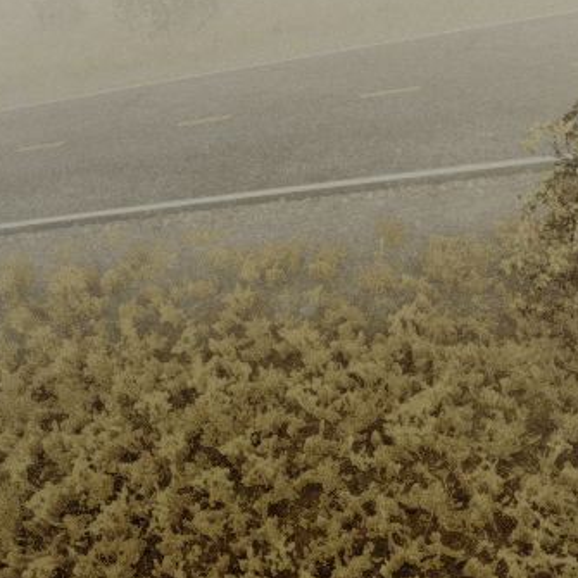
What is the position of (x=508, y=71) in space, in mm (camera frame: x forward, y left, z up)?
(13325, -5337, 5308)

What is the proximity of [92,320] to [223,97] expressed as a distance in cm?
848

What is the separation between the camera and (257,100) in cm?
1510

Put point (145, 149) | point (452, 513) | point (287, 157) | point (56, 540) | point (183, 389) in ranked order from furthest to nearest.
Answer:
point (145, 149), point (287, 157), point (183, 389), point (56, 540), point (452, 513)

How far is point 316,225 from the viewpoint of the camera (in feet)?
36.1

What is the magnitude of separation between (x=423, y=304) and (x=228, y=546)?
14.9 ft

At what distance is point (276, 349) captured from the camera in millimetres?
8801

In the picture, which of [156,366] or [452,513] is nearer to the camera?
[452,513]

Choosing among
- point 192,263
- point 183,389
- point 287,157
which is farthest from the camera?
point 287,157

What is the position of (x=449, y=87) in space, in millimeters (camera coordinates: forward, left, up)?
(13377, -3920, 4945)

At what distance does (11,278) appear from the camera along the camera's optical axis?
1108cm

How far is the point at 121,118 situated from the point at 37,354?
8.75m

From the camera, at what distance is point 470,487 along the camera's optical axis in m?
6.63

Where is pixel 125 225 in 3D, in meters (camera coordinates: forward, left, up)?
(12.43, 3.69, 1.45)

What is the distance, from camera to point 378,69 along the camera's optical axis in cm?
1495

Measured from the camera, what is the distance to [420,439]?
7.15 metres

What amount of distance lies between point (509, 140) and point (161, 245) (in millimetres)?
7583

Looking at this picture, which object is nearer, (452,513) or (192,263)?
(452,513)

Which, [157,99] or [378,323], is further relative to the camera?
[157,99]

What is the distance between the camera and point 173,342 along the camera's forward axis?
967 cm

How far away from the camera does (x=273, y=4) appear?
834 inches

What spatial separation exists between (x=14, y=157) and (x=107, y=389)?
9844 millimetres

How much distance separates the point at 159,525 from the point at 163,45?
1802cm
